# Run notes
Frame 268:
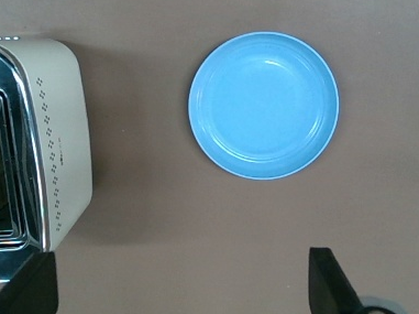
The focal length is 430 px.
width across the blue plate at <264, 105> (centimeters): 20.0
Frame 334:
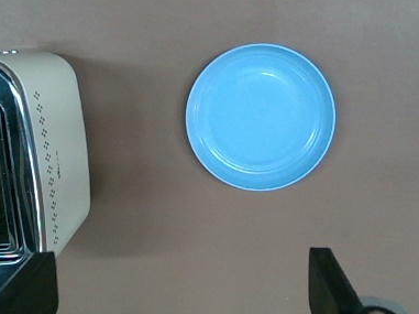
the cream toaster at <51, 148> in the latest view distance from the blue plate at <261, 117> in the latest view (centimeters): 27.3
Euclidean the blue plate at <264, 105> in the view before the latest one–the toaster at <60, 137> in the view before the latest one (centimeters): 26.5
